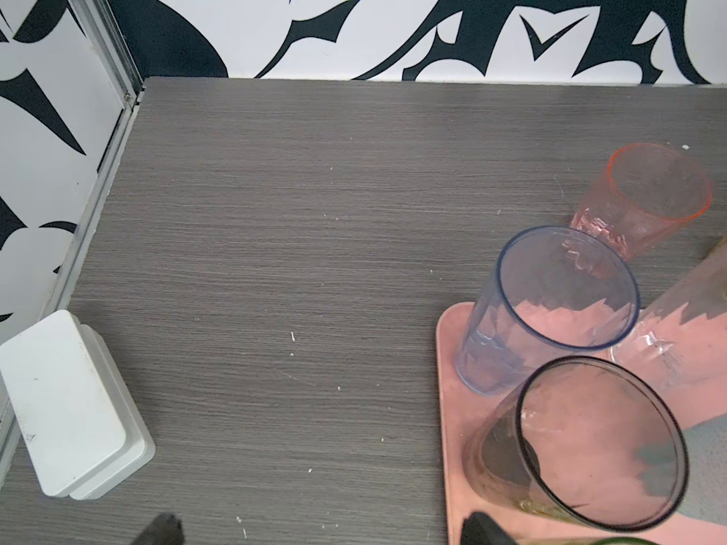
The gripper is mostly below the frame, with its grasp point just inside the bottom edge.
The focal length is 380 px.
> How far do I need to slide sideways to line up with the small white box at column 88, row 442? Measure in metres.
0.173 meters left
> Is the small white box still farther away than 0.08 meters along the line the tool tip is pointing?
Yes
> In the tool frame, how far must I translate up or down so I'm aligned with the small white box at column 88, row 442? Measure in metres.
0.119 meters down
